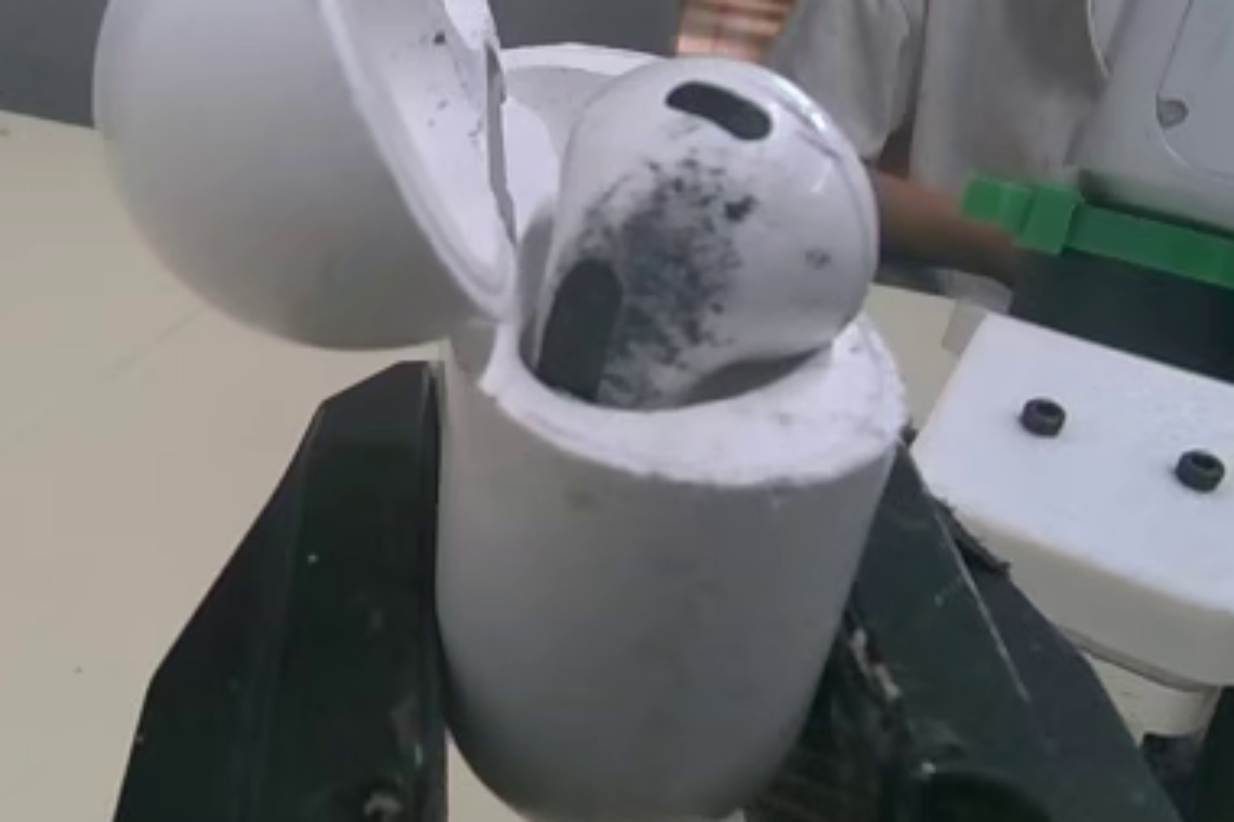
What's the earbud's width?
Approximately 15 mm.
